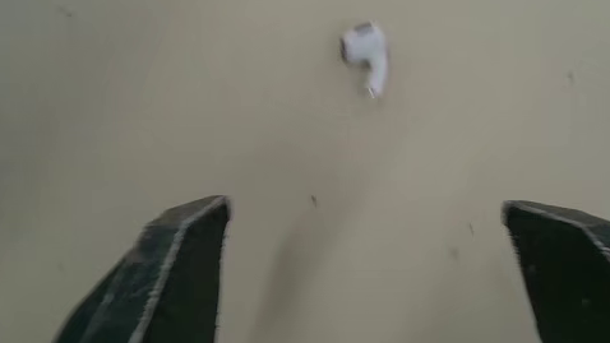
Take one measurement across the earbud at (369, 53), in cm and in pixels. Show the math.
Real size ≈ 2.1 cm
Edge pixels: (352, 30), (386, 77)
Size in the image = √((386 - 352)² + (77 - 30)²) = 58 px
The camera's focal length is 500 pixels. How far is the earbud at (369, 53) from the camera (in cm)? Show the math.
Distance = focal length · real size / size in the image = 500 · 2.1 / 58 = 18.1 cm
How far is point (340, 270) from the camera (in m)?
0.134
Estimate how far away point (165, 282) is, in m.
0.066
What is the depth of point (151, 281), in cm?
6.6
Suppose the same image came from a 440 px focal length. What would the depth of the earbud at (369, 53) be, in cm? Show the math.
Distance = focal length · real size / size in the image = 440 · 2.1 / 58 = 15.9 cm
